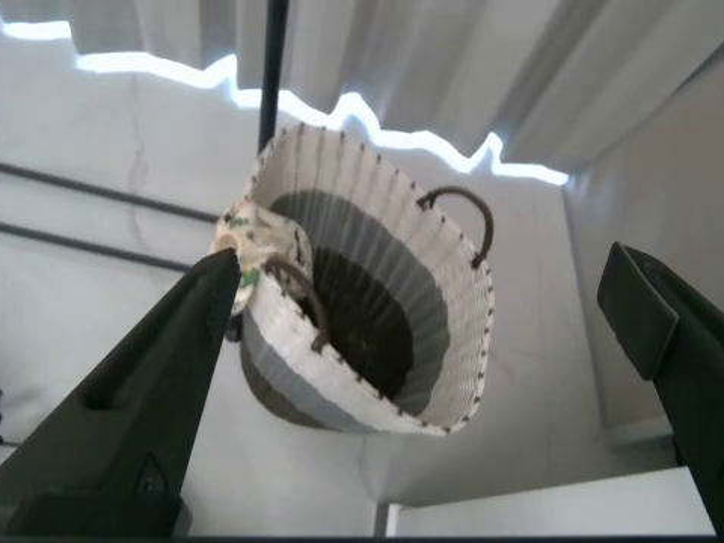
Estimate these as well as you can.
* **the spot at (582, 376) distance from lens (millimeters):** 1223
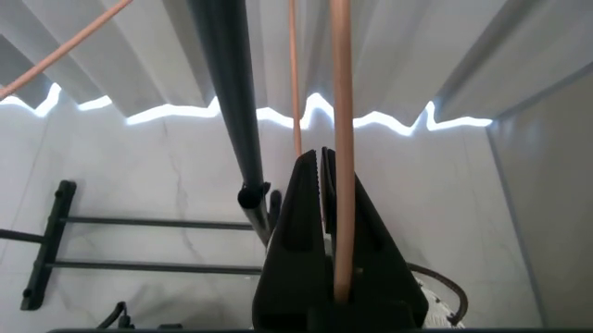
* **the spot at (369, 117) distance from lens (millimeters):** 1130
